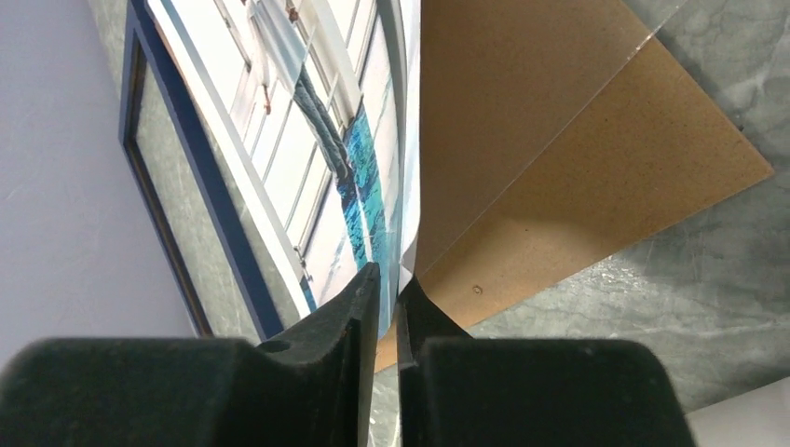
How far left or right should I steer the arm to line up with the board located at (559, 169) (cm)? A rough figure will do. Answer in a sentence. The arm's lateral step to align the jaws with the board located at (559, 169) is 6 cm right.
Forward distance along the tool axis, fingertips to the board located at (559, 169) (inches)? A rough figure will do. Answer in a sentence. The axial distance from the jaws to the board located at (559, 169) is 1 in.
